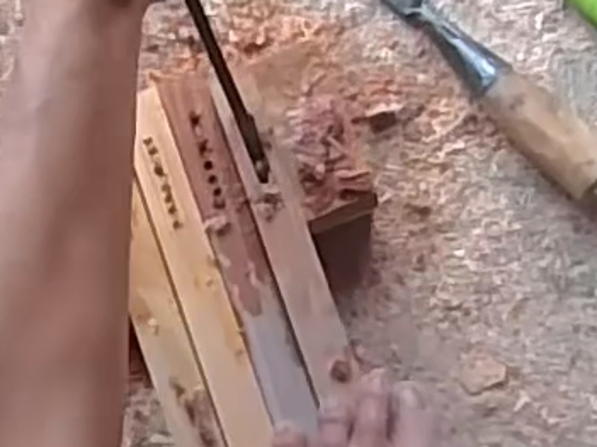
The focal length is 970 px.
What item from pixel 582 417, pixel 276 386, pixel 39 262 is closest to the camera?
pixel 39 262

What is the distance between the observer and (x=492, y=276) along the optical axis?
26.81 inches

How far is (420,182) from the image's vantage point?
683 mm

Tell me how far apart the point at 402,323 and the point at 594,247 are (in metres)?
0.140

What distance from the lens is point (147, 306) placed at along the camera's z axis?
55.0 centimetres

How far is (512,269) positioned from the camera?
681mm

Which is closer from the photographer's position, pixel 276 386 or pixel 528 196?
pixel 276 386

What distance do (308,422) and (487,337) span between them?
0.610 feet

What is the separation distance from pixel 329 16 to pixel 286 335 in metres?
0.254

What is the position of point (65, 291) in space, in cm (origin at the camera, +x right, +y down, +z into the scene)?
(-8.0, 2.4, 33.1)

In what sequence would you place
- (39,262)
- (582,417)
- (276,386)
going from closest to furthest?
(39,262), (276,386), (582,417)

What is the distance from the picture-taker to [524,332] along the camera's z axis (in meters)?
0.680

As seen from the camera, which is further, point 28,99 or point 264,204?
point 264,204

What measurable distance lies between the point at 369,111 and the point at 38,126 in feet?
1.199

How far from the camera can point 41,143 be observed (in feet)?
1.141

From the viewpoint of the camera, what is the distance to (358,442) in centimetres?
52.9

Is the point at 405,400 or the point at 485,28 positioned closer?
the point at 405,400

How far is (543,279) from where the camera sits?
68.2 centimetres

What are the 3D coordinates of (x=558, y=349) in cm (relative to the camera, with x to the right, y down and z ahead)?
(17.5, 8.4, 68.1)

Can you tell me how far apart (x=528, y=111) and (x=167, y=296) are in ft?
0.878

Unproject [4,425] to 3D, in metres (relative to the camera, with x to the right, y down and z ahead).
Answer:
(-0.095, 0.066, 0.312)

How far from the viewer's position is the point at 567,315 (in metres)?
0.682

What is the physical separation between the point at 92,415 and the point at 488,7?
46.9 cm
